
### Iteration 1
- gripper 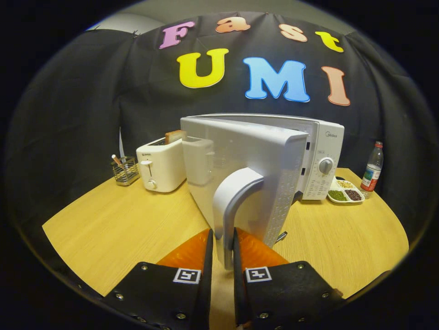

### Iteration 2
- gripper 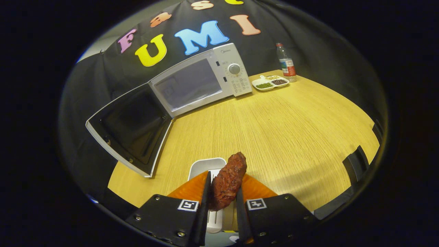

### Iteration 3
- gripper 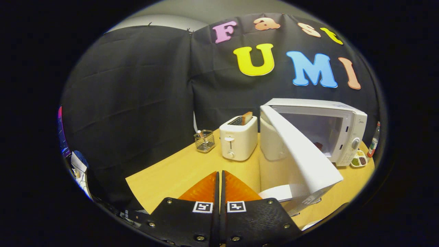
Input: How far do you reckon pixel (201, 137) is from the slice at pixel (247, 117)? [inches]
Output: 8.4 inches
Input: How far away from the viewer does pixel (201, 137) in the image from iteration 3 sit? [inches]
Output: 18.9 inches
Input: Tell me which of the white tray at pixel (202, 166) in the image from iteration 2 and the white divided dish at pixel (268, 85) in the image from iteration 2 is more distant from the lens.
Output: The white divided dish
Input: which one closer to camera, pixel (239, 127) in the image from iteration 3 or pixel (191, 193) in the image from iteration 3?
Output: Pixel (191, 193) in the image from iteration 3
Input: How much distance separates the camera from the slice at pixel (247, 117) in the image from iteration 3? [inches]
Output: 17.3 inches
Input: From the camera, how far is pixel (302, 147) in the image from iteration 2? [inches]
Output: 7.0 inches
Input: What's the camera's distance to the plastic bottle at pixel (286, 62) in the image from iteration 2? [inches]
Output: 13.0 inches
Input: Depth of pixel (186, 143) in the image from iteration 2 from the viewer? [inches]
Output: 13.1 inches
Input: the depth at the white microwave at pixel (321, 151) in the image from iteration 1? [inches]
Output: 11.1 inches
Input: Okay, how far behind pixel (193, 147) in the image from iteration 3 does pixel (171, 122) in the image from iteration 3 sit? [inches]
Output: 6.4 inches
